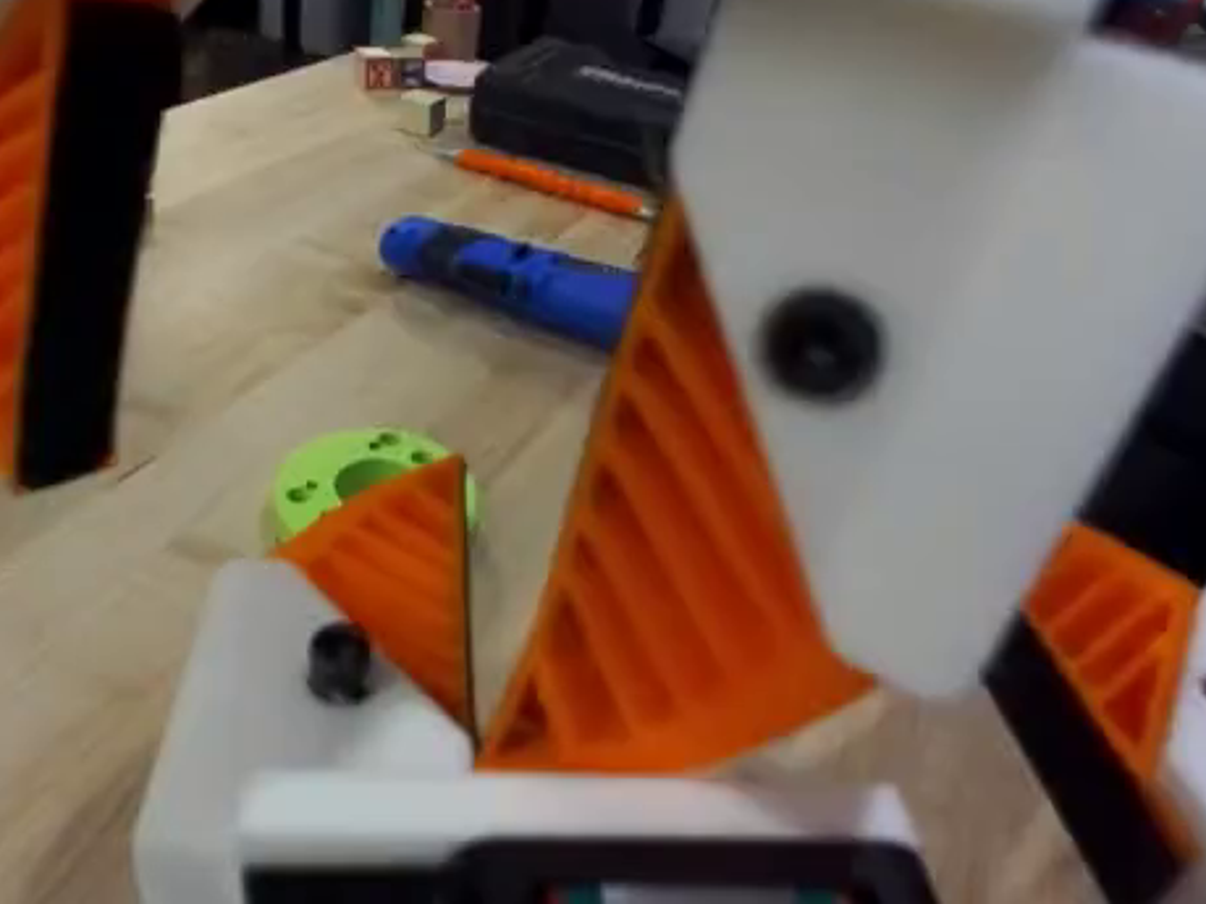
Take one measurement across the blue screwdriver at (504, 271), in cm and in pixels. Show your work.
True span ~ 4.4 cm
Edge pixels: (493, 309), (515, 239)
Apparent span = sqrt((515 - 493)**2 + (309 - 239)**2) = 73 px
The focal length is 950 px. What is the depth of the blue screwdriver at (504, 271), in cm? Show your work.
Distance from the camera = focal length * true span / apparent span = 950 * 4.4 / 73 = 57.3 cm
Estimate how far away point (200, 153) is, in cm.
73.4
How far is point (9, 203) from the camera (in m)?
0.163
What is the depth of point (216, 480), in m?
0.430
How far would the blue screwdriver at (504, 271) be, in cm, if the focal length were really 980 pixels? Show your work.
Distance from the camera = focal length * true span / apparent span = 980 * 4.4 / 73 = 59.1 cm
